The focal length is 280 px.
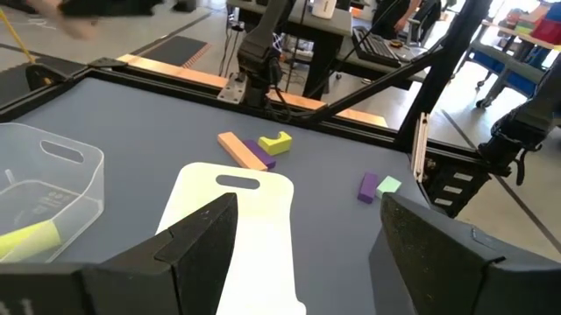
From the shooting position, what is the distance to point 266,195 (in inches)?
14.87

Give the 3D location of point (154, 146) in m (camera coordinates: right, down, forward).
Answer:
(-0.218, -0.023, 0.482)

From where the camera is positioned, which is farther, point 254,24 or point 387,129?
point 254,24

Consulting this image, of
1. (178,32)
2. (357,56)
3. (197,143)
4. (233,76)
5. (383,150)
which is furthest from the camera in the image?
(178,32)

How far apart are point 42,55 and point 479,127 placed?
176.91 inches

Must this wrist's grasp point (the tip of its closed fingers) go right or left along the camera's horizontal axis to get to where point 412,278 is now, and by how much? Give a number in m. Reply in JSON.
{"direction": "right", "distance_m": 0.029}

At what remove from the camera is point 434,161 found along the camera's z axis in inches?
27.05

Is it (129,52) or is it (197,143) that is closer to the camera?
(197,143)

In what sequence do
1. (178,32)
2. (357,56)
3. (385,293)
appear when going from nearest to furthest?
(385,293) < (357,56) < (178,32)

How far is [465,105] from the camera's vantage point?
3.84 m

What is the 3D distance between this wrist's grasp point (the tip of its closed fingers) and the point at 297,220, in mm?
322

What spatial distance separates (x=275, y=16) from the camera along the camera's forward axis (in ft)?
1.86

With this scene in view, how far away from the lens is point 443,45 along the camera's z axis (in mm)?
537

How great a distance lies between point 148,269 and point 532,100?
2.685 ft

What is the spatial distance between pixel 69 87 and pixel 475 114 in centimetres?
426.5

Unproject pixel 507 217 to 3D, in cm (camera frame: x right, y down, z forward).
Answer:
(159.6, 40.7, 199.8)

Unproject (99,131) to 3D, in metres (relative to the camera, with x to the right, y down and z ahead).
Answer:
(-0.313, -0.049, 0.481)

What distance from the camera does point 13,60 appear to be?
225.5cm

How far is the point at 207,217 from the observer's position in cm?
8.2

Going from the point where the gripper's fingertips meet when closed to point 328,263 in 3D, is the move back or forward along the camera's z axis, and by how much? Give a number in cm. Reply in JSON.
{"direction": "forward", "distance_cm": 26.4}

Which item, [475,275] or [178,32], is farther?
[178,32]

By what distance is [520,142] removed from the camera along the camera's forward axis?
62.7 cm

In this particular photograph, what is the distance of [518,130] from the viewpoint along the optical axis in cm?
62.4

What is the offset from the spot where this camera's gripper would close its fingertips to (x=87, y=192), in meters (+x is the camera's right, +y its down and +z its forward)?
(-0.224, 0.016, 0.198)

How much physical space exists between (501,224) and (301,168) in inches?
81.17

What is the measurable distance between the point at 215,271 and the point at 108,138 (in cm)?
48.0

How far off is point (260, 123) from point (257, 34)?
18.3cm
